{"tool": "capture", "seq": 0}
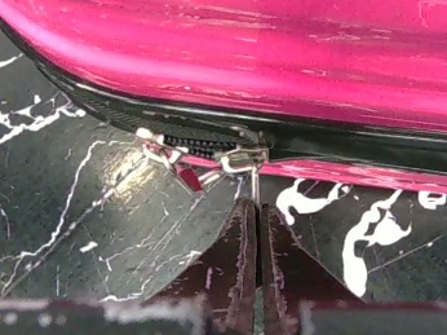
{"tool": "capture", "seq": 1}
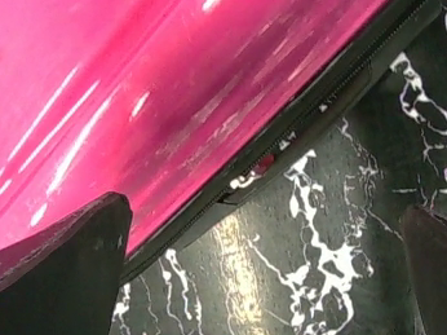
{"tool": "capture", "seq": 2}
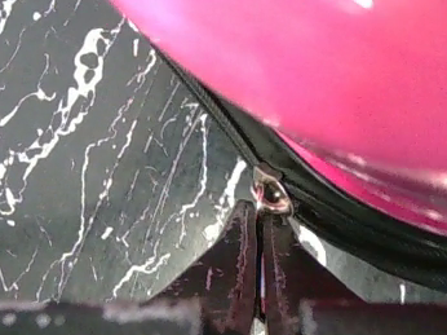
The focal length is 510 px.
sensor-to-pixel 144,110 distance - 30.8 cm
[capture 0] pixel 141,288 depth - 26.1 cm
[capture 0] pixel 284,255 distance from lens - 10.3 cm
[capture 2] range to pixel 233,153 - 27.8 cm
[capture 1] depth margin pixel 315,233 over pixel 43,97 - 20.9 cm
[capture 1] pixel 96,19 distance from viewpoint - 15.4 cm
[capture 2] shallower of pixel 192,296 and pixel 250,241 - pixel 192,296
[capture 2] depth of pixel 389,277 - 23.4 cm
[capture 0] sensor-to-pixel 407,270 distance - 24.9 cm
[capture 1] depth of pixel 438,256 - 11.6 cm
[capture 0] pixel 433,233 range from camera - 25.1 cm
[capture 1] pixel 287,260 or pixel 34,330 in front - pixel 34,330
